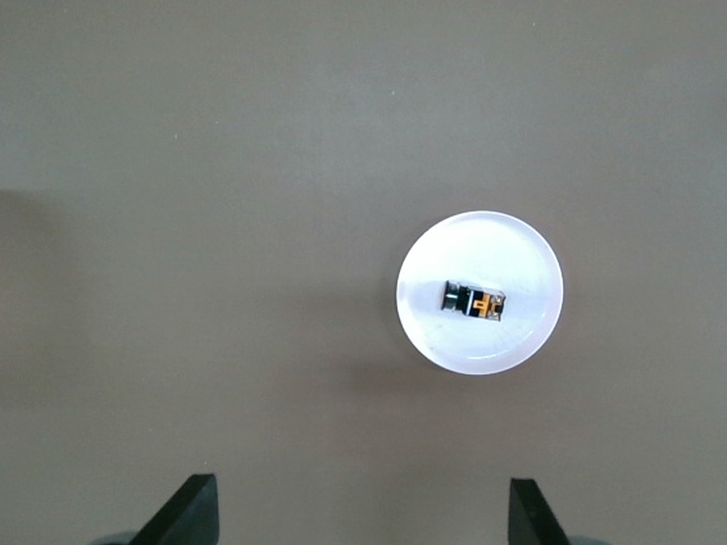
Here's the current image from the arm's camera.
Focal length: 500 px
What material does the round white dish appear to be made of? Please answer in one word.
Plastic
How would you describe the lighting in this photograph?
The lighting is fairly dim and uneven, with soft shadows on the surface.
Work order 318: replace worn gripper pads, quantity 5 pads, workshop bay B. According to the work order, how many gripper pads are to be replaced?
The work order calls for 5 gripper pads to be replaced.
What is the forward (approach-axis) distance from the jaw tips to the white plate @ <481, 236>?
Approximately 40.5 cm
How much lateral travel brings the tool tip in line with the white plate @ <481, 236>?
Right 10.5 cm
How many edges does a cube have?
A cube has twelve edges.
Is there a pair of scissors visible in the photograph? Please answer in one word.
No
